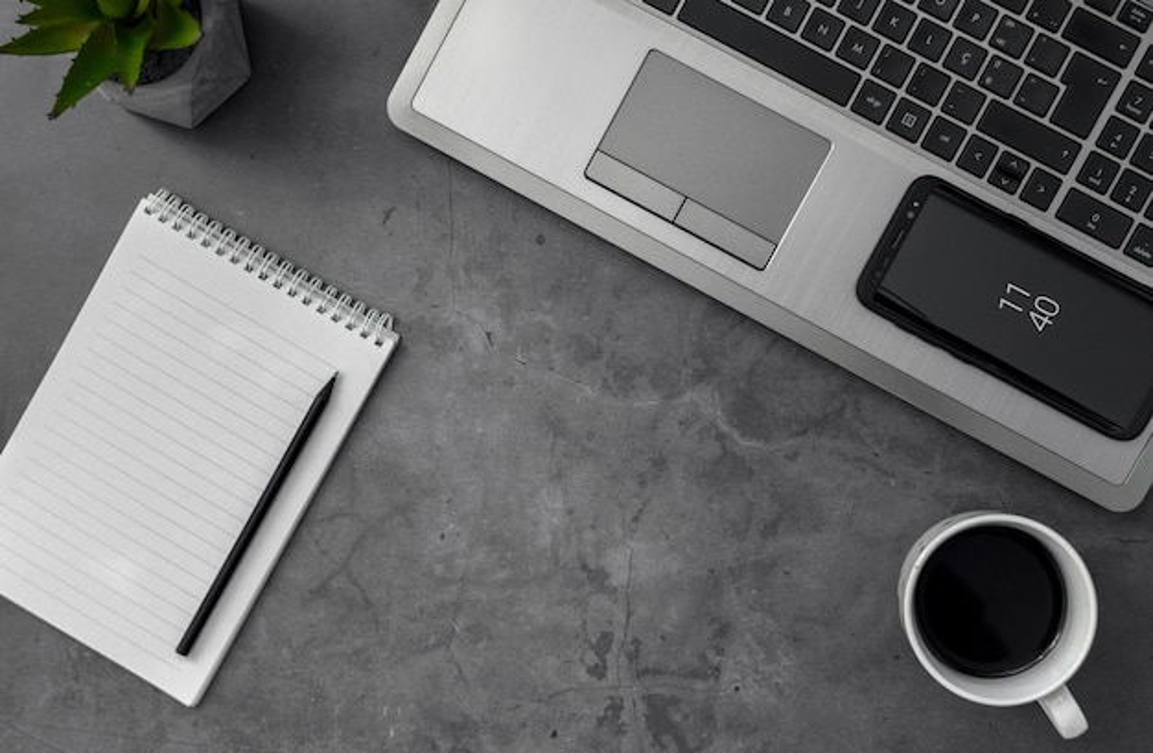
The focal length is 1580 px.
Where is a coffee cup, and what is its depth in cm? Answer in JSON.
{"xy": [1001, 612], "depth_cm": 80.1}
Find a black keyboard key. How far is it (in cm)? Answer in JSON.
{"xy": [1028, 137], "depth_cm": 77.6}
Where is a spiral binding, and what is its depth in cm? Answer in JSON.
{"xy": [269, 267], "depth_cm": 84.5}
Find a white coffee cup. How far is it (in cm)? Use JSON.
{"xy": [1037, 672], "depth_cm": 77.9}
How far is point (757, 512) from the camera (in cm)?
84.3
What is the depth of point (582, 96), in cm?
80.9
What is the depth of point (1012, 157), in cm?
77.9
